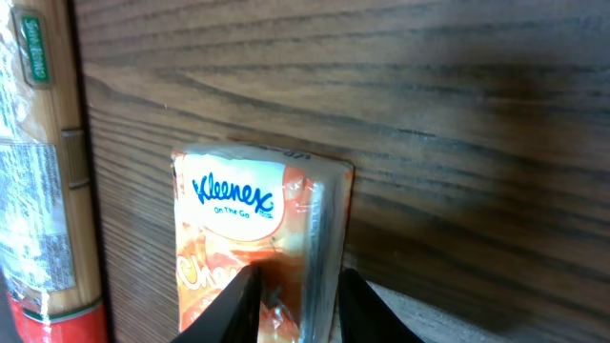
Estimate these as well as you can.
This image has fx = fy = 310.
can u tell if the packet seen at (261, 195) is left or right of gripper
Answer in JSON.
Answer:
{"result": "left"}
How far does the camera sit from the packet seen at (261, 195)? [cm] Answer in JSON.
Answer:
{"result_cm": 8.9}
